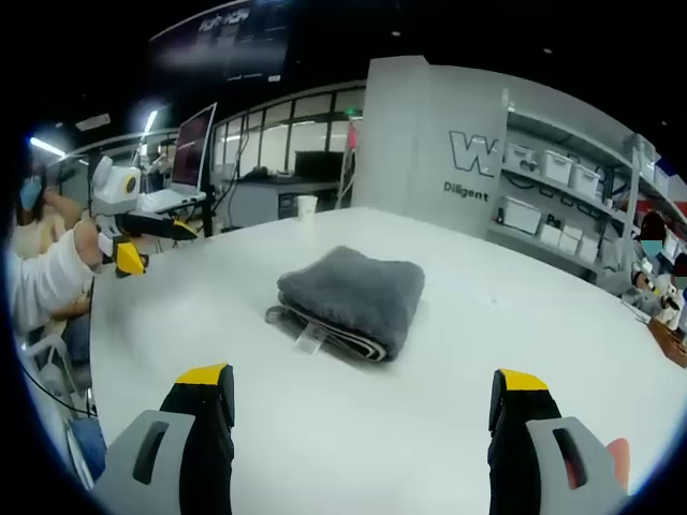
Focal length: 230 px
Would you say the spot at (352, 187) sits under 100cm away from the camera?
nope
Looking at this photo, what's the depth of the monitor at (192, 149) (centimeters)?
44.8cm
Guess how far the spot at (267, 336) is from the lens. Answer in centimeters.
26.9cm
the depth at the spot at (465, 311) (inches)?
14.8in
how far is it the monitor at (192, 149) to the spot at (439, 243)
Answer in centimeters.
85.1cm
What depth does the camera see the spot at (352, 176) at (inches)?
106.8in
